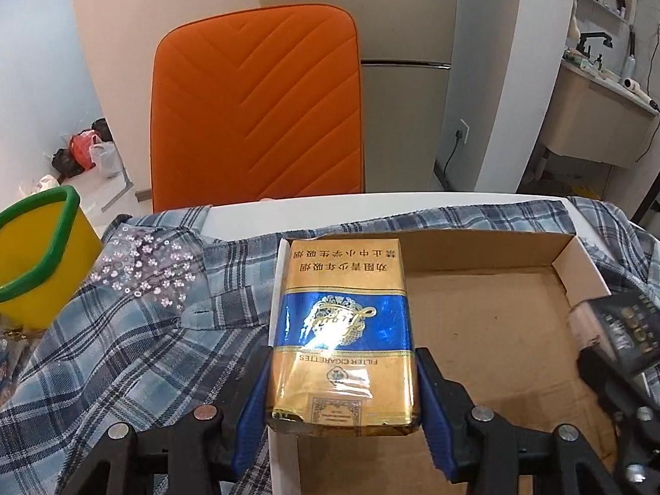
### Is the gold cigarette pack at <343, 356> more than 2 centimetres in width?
Yes.

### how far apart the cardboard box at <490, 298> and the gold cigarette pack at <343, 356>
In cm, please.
15.8 centimetres.

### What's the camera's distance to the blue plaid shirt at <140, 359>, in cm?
16.0 centimetres.

